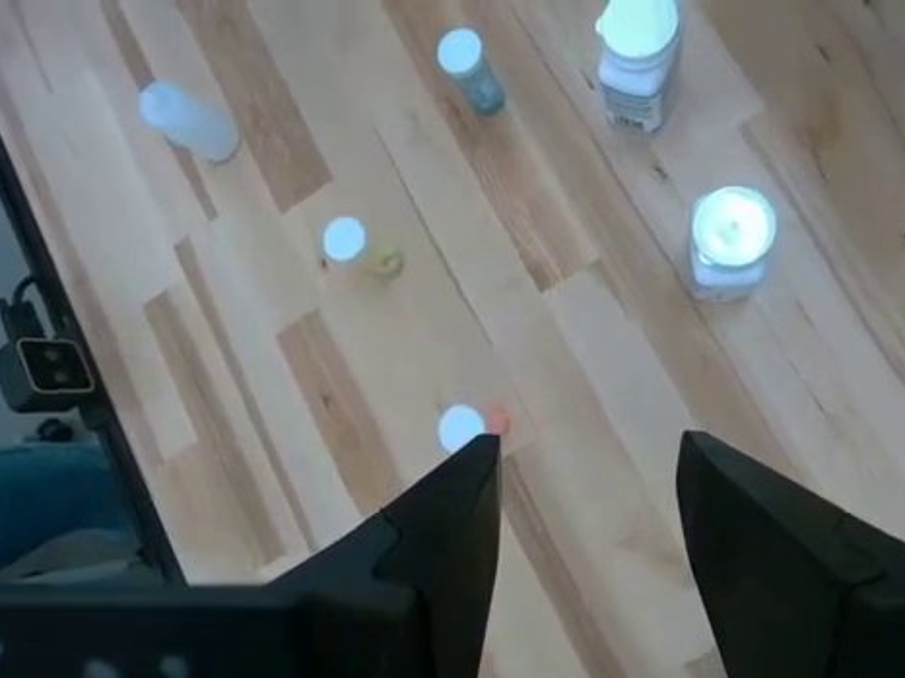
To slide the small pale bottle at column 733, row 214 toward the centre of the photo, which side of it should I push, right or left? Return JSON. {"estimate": "right"}
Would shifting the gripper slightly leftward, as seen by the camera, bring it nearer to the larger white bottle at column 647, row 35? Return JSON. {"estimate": "no"}
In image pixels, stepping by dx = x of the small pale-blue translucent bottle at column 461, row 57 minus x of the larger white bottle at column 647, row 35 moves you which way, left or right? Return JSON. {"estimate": "left"}
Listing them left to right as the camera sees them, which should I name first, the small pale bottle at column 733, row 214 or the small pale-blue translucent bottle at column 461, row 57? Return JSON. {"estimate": "the small pale-blue translucent bottle"}
